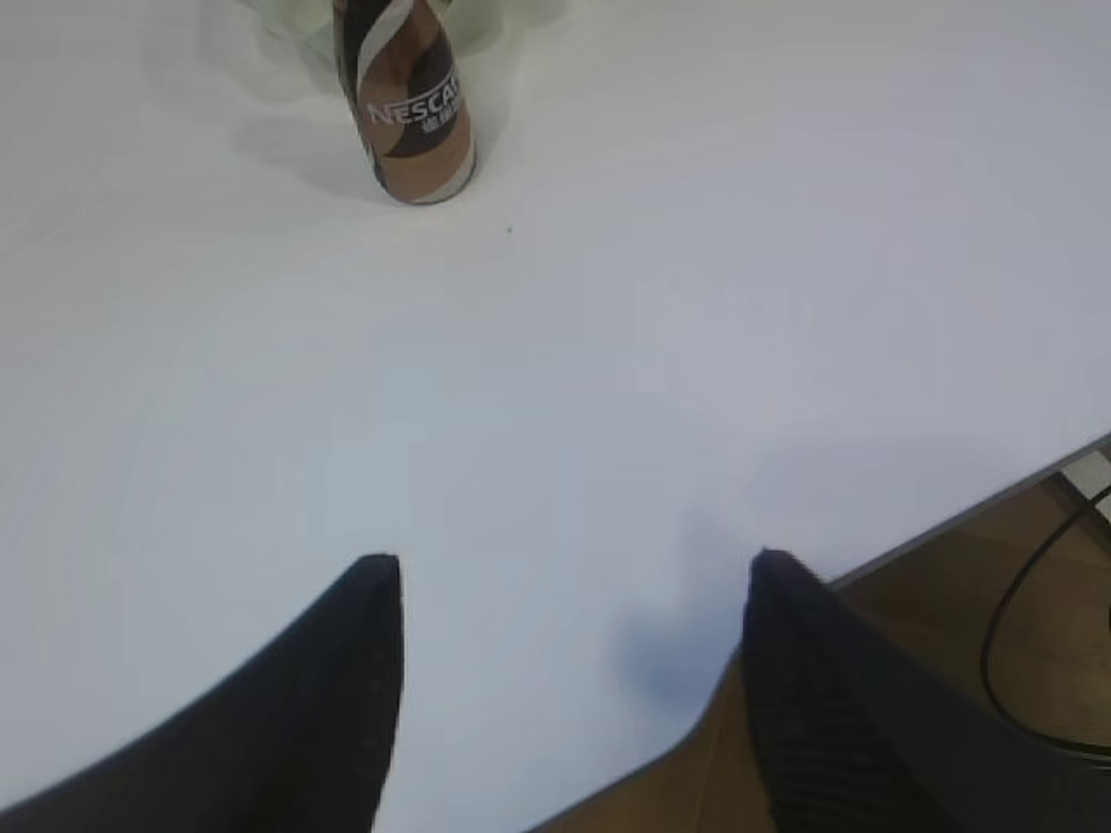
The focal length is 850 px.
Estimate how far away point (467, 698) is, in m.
0.318
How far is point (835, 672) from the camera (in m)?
0.086
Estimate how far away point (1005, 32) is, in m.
0.490
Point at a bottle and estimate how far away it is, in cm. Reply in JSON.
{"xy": [400, 77], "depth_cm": 39.8}
